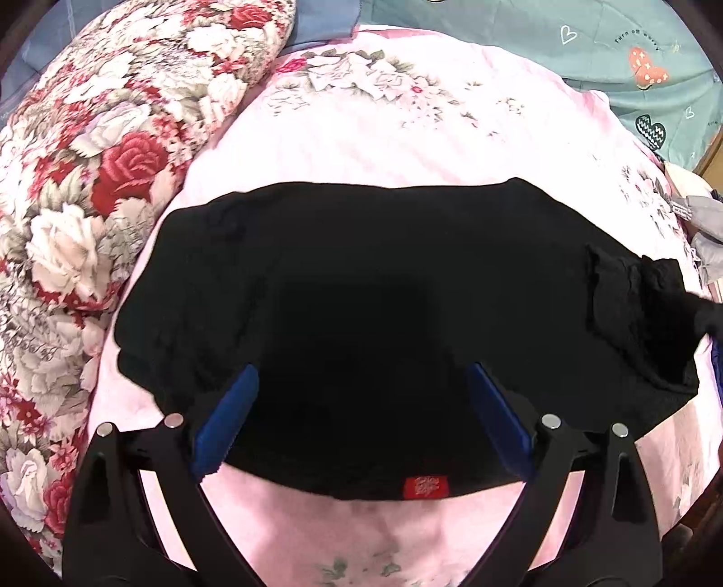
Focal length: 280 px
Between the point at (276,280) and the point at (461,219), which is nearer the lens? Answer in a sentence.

Depth-wise, of the point at (461,219) and the point at (276,280), the nearer is the point at (276,280).

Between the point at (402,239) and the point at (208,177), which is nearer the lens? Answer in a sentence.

Depth-wise, of the point at (208,177) and the point at (402,239), the nearer is the point at (402,239).

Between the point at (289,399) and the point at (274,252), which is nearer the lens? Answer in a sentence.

Depth-wise, of the point at (274,252) and the point at (289,399), the nearer is the point at (289,399).

